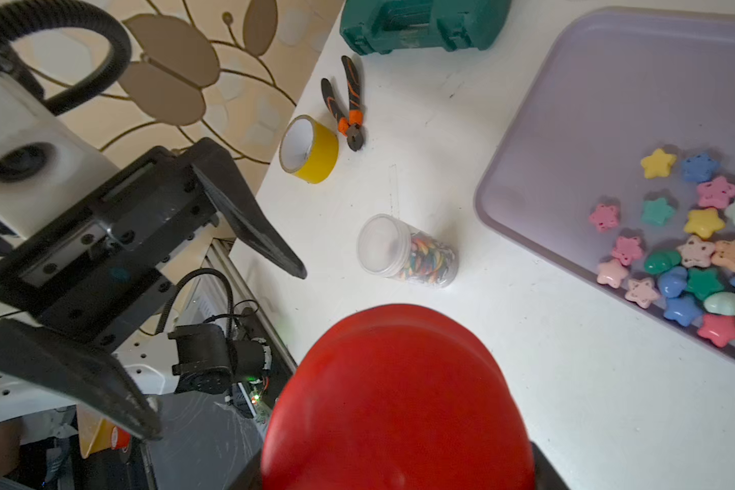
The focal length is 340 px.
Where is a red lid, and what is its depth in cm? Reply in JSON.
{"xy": [398, 468], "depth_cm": 8.2}
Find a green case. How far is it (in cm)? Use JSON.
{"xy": [404, 10], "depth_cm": 45.1}
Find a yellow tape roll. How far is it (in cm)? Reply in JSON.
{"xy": [310, 142], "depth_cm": 57.0}
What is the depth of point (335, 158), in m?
0.552
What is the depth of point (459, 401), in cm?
8.5
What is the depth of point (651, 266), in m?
0.279
